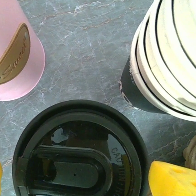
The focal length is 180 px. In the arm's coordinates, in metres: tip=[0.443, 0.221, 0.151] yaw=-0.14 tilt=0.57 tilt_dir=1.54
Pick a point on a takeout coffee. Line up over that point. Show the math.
Takeout coffee: pixel (78, 159)
Spot straight below the gripper: (77, 165)
Error right in the image: about 0.000 m
Error up in the image: about 0.004 m
Image right, in the arm's axes = (cos(yaw), sin(yaw)) = (cos(-0.14), sin(-0.14)) = (0.990, -0.140)
Image up, in the arm's axes = (-sin(yaw), cos(yaw)) = (0.140, 0.990)
Move = error right * image right + error up * image up = 0.000 * (0.990, -0.140) + 0.004 * (0.140, 0.990) = (0.001, 0.004) m
New position = tip + move = (0.443, 0.221) + (0.001, 0.004) = (0.444, 0.225) m
Distance to move = sqrt(0.001^2 + 0.004^2) = 0.004 m
Lined up before moving (within 0.02 m)? 0.004 < 0.02, so yes
